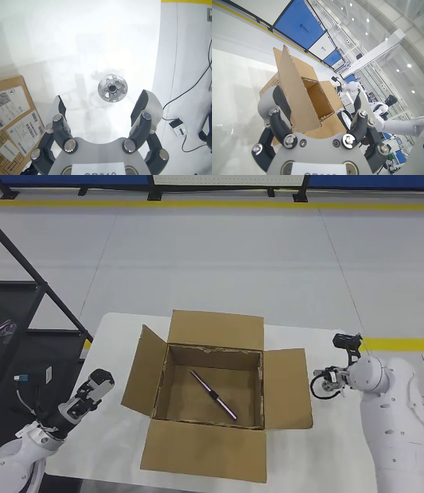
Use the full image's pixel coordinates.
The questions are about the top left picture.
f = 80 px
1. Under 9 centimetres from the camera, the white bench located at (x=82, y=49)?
no
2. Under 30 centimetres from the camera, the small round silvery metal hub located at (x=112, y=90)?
yes
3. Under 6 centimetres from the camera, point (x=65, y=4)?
no
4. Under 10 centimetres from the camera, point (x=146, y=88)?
no
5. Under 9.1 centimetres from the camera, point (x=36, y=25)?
no
